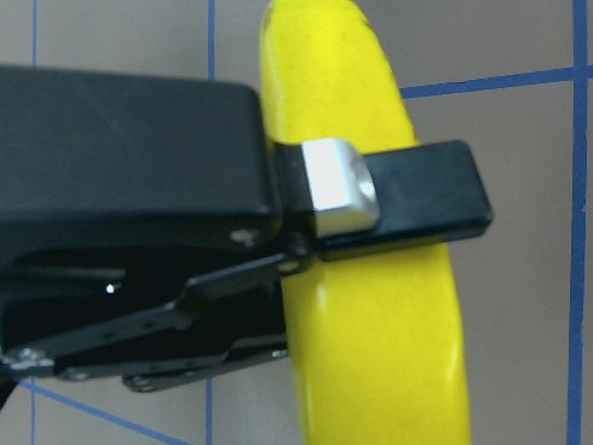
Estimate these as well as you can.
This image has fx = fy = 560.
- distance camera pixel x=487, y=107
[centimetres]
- About 45.2cm from the camera.
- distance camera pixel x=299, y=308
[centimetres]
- About 12.8cm from the camera.
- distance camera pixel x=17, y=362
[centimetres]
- About 14.1cm from the camera.
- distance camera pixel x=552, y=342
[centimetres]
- About 42.6cm from the camera.
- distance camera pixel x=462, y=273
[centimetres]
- About 46.9cm from the camera.
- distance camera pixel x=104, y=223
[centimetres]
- About 9.2cm from the camera.
